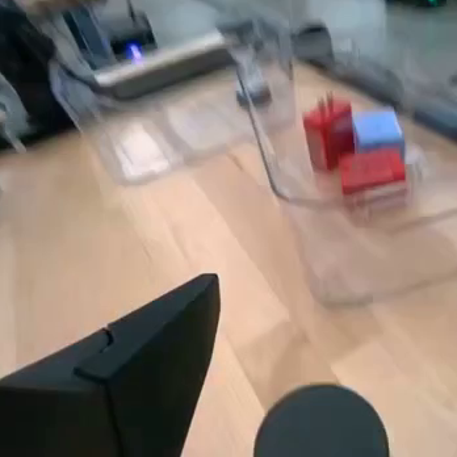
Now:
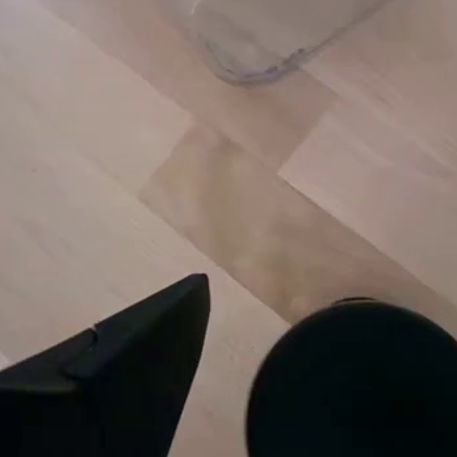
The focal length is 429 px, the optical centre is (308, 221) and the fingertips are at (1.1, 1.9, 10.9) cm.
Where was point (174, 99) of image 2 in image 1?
[281, 300]
